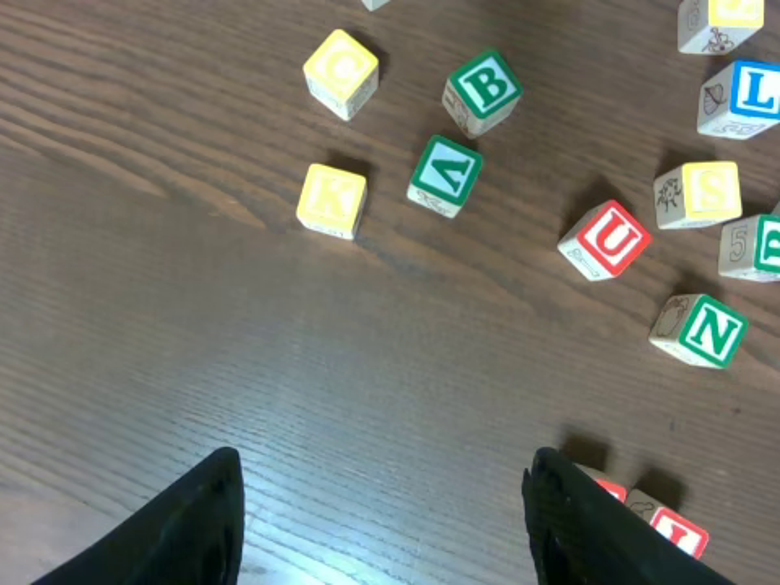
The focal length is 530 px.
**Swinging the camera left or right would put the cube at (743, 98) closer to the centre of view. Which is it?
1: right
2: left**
1

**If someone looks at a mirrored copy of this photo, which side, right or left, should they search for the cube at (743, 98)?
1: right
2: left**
2

